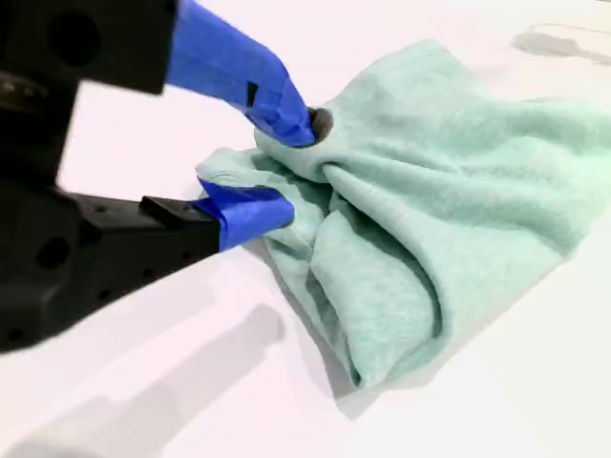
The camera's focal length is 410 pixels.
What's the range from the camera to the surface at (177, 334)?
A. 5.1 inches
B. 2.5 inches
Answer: A
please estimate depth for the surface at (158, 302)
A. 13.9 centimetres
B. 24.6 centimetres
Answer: A
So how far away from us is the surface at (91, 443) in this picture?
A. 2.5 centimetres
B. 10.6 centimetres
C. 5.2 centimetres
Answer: B
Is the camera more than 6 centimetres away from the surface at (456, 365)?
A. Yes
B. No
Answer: A
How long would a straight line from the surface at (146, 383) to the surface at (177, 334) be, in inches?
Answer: 0.7 inches
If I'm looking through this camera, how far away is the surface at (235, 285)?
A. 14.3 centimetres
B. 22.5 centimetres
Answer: A
